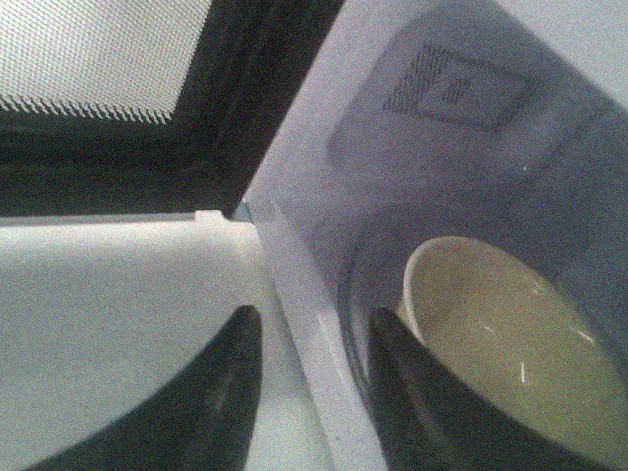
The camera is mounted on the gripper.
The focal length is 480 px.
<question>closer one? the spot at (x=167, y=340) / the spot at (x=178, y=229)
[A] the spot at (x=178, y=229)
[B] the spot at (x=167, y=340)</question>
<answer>B</answer>
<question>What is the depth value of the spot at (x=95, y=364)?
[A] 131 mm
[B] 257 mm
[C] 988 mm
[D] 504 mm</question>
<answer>B</answer>
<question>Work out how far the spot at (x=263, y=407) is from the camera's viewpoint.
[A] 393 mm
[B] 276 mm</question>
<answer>B</answer>
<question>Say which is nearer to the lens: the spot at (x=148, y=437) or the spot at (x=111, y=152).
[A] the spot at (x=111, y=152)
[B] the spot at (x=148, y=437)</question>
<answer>B</answer>
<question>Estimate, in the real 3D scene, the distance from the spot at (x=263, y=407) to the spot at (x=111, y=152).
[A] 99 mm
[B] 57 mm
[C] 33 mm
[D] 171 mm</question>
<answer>D</answer>
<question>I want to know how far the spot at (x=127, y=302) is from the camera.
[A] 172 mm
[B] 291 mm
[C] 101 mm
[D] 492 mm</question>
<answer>B</answer>
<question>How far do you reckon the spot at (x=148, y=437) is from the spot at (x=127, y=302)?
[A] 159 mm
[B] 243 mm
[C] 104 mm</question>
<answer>B</answer>
